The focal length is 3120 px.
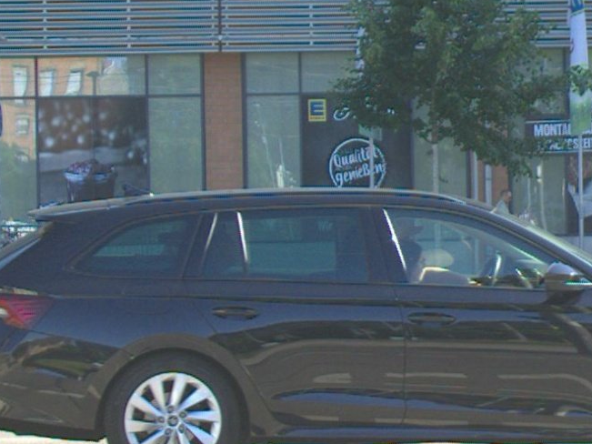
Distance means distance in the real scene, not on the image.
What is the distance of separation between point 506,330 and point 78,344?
2.11 m

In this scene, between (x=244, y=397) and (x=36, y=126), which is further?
(x=36, y=126)

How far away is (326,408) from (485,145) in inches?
1888

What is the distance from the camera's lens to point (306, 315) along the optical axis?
1542cm

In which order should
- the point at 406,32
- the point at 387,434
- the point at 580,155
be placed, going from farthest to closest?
1. the point at 580,155
2. the point at 406,32
3. the point at 387,434

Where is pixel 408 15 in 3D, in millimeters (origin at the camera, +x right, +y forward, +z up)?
(1959, 53914, 3534)

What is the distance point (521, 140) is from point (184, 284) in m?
39.8

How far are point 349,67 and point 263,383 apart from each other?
1897 inches

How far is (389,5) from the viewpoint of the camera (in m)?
53.7

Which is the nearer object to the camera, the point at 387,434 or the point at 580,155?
the point at 387,434

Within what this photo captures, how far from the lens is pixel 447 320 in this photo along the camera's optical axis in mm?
15296

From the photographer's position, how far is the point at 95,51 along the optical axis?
206 ft

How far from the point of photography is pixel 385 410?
603 inches

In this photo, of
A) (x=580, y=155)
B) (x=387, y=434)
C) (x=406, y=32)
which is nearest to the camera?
(x=387, y=434)

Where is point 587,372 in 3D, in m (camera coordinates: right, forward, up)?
(1.45, 15.40, -0.74)

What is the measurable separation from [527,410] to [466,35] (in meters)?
38.2

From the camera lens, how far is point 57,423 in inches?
606

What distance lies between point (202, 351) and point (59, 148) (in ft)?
160

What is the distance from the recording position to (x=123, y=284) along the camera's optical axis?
15.3 meters

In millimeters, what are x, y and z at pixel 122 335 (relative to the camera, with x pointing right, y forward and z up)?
(-845, 15221, -549)

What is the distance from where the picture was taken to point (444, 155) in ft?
207

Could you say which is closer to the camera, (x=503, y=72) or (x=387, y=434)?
(x=387, y=434)

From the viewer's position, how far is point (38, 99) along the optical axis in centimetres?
6355
